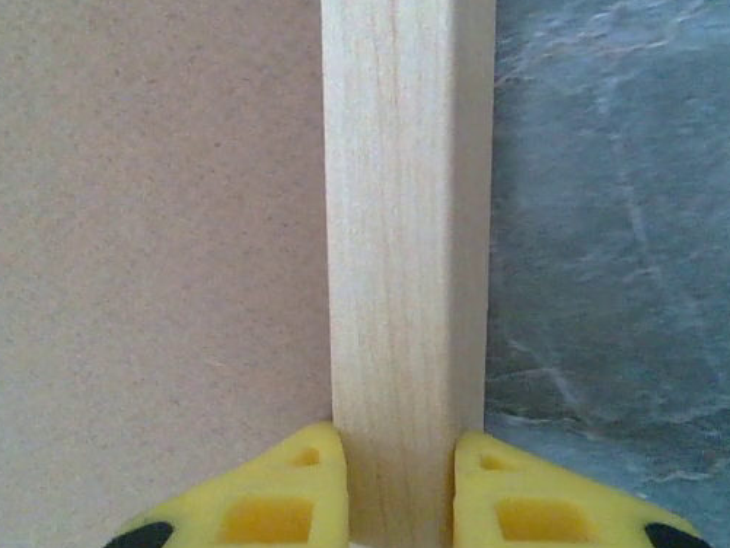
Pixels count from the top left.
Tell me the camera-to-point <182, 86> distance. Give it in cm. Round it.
12 centimetres
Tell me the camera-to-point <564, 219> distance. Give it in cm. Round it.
9 centimetres
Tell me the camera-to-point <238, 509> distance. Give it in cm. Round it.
7 centimetres
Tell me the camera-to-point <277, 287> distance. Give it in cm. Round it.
12 centimetres
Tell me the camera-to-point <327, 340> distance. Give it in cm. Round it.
12 centimetres
